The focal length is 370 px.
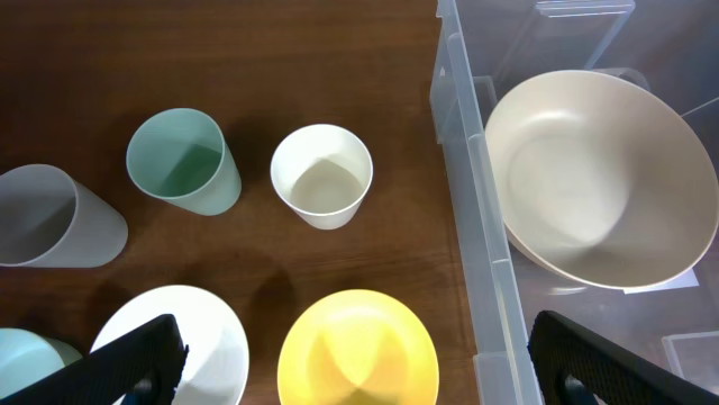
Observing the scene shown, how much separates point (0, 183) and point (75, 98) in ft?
0.529

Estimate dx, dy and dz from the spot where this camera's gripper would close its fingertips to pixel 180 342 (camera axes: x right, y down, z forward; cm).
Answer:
(-4.7, 0.3, 0.2)

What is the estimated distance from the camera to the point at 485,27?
0.326 meters

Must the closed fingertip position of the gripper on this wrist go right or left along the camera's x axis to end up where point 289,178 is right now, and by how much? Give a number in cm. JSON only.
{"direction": "left", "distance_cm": 6.2}

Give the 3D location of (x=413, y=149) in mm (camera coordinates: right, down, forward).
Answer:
(55, -56, 379)

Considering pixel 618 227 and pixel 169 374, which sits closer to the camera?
pixel 169 374

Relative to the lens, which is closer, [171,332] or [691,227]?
[171,332]

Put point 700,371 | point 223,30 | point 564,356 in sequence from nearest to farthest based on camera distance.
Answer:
point 564,356 → point 700,371 → point 223,30

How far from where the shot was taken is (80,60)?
0.407 m

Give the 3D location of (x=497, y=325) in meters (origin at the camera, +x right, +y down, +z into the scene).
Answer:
(0.087, 0.078, 0.233)

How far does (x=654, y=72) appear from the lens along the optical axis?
0.392m

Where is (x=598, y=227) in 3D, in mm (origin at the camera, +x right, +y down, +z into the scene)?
(230, 24, 351)

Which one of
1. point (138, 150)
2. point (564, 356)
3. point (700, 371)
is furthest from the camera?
point (700, 371)

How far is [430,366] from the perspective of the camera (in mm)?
280

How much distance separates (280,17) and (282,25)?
0.49 inches

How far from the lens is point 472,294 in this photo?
319 mm

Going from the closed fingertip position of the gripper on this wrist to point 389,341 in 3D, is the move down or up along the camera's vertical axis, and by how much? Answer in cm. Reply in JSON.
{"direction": "down", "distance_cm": 8.5}

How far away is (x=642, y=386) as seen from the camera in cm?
6.0

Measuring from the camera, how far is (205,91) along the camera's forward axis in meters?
0.397

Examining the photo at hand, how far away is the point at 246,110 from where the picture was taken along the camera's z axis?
15.35 inches

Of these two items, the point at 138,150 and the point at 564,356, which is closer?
the point at 564,356

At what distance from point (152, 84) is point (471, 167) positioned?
35.7 centimetres

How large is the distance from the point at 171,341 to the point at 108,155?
360 millimetres

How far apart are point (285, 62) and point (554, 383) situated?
0.404 m

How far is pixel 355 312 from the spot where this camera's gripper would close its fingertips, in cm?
22.1

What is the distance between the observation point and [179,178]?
1.128ft

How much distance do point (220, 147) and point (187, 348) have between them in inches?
6.98
